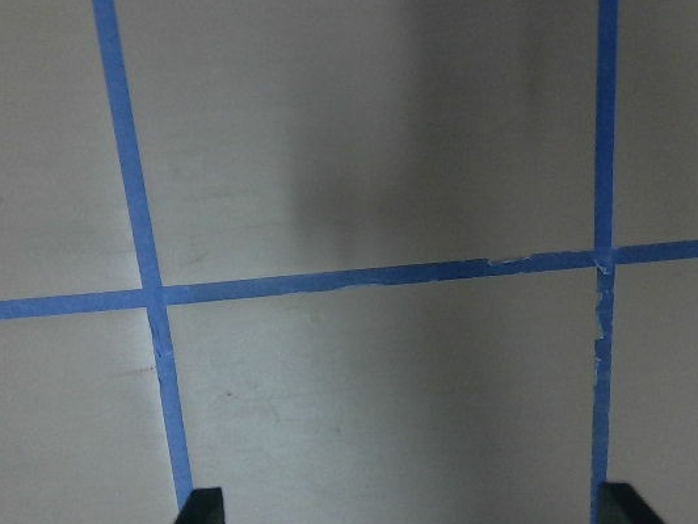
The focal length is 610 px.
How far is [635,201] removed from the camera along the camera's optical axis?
12.68 inches

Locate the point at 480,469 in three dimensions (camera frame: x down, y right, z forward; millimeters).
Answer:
(122, 77, 352)

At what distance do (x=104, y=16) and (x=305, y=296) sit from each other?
0.539 feet

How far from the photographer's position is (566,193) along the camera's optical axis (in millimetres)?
319

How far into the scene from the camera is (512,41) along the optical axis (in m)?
0.301

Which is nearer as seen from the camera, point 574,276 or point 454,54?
point 454,54

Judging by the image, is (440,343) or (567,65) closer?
(567,65)

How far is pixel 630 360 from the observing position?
342 millimetres

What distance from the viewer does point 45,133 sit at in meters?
0.299

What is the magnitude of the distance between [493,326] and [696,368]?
0.124 m

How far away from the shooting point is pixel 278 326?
326 millimetres

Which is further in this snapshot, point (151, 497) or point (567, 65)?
point (151, 497)

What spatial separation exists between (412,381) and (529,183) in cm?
12.4

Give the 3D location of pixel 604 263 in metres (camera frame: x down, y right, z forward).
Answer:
(0.001, 0.139, 0.329)

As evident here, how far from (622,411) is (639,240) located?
0.101m

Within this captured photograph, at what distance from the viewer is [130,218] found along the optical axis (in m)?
0.310

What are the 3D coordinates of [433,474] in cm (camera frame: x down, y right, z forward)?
(12.4, 4.9, 35.1)

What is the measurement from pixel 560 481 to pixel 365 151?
8.89 inches

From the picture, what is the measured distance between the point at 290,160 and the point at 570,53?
149mm

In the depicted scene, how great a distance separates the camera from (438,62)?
0.301 metres

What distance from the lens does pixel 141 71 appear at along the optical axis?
0.295 meters
